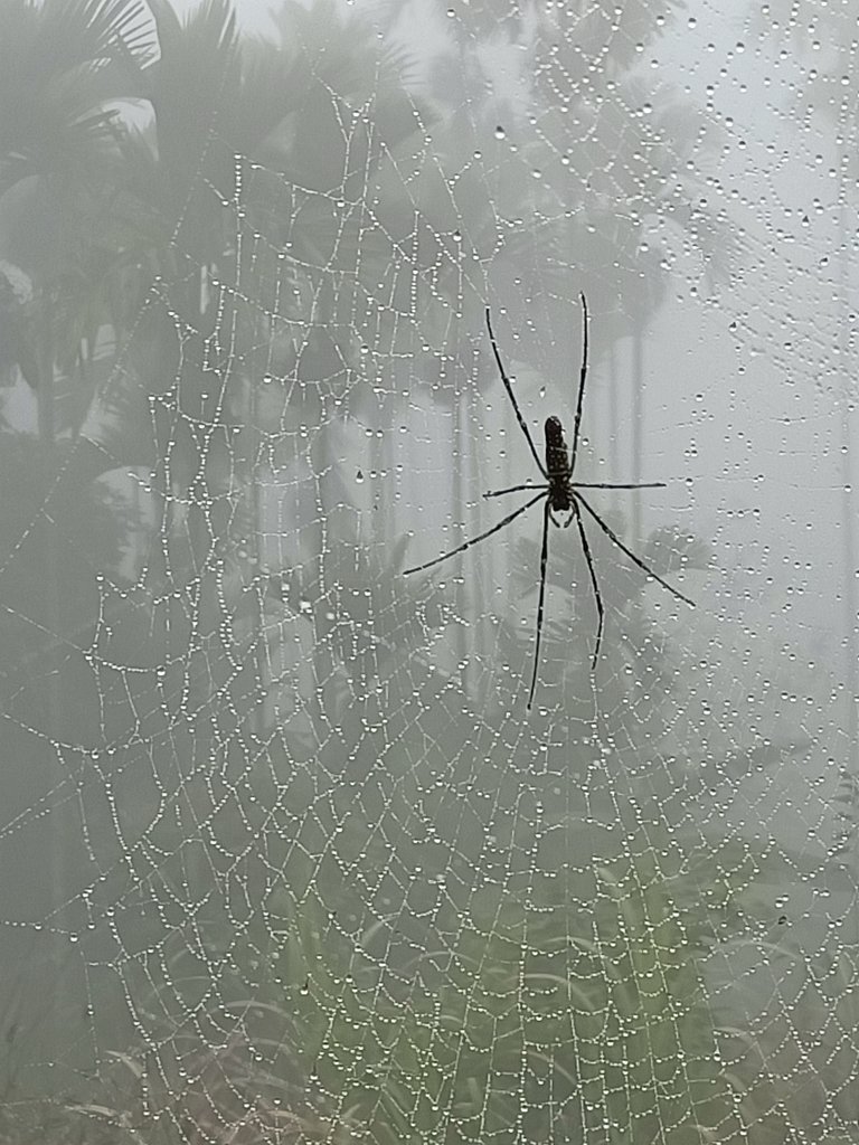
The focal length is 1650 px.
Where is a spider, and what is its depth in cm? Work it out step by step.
Location: (558, 501)
Edge pixels: (582, 294), (592, 669)
Size in pixels = sqrt((592 - 582)^2 + (669 - 294)^2) = 375 px
Physical size ≈ 14.3 cm
Distance = focal length * physical size / size in pixels = 1650 * 14.3 / 375 = 62.9 cm
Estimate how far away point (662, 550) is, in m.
0.650
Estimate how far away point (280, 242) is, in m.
0.639
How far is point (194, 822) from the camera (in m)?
0.656
